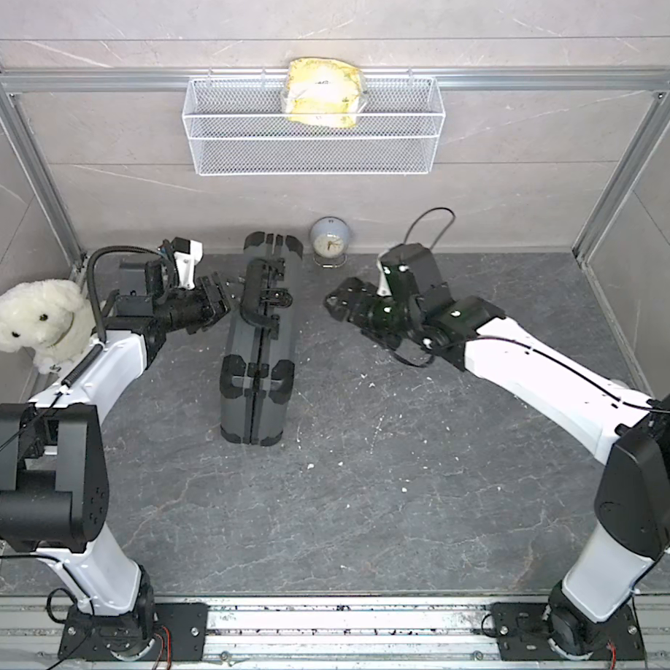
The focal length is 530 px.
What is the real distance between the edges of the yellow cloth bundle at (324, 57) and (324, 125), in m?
0.11
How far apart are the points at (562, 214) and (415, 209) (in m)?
0.70
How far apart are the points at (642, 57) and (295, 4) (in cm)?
61.1
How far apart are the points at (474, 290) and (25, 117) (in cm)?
97.1
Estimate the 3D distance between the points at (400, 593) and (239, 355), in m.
0.42
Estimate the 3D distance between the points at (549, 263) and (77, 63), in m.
1.06
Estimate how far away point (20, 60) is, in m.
0.93
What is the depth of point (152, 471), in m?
0.90
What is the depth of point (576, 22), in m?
0.88
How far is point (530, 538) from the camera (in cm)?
83.6
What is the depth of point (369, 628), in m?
0.77
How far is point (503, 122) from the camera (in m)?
1.02
